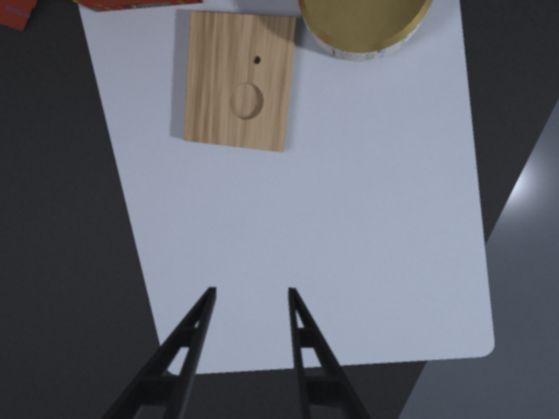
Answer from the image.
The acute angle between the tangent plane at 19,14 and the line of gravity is 0°.
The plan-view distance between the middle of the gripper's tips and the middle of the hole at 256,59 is 11.5 cm.
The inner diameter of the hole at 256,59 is 0.6 cm.
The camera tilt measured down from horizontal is 75°.
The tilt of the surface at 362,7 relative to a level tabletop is 0°.
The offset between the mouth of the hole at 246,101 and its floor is 0.3 cm.
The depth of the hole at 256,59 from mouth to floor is 0.6 cm.
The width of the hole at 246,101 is 2.6 cm.
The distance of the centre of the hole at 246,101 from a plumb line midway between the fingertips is 9.2 cm.
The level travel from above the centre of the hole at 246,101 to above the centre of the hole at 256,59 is 3.0 cm.
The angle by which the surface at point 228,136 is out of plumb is 90°.
